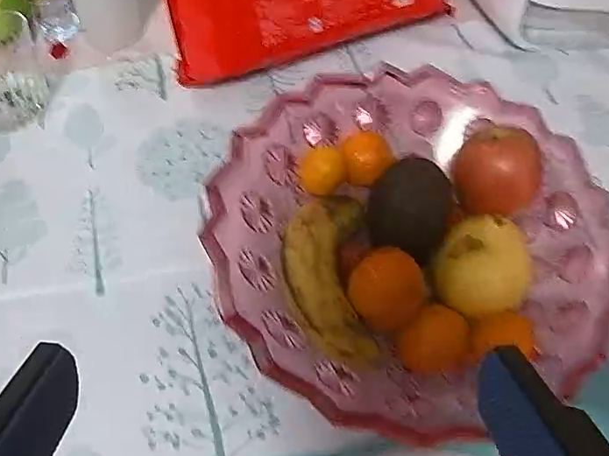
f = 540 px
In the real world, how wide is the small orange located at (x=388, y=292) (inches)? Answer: 1.7
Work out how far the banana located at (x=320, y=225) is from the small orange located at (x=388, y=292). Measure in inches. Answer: 2.7
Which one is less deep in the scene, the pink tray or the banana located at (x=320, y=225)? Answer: banana
